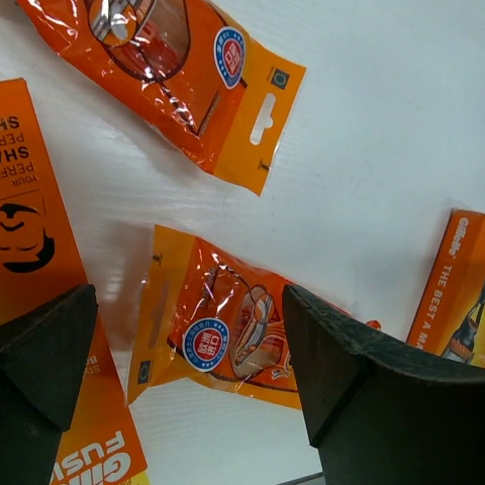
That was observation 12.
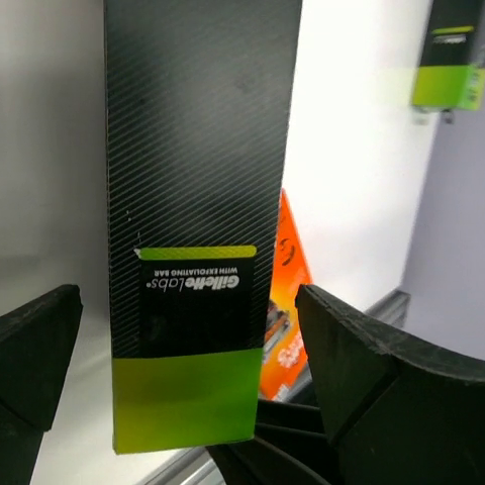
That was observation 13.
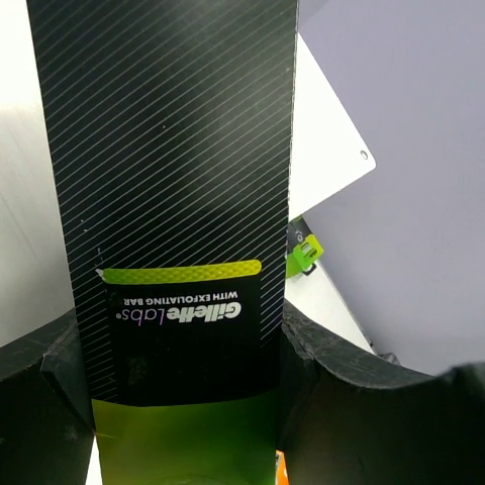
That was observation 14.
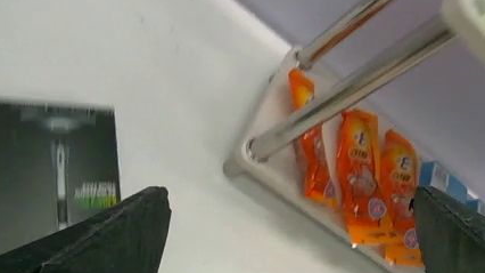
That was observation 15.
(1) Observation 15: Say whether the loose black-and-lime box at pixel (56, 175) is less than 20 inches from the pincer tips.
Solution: yes
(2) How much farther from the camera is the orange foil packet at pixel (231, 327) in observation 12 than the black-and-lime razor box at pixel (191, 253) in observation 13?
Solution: 2.8 inches
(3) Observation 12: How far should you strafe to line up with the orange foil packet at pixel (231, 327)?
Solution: 0.8 inches right
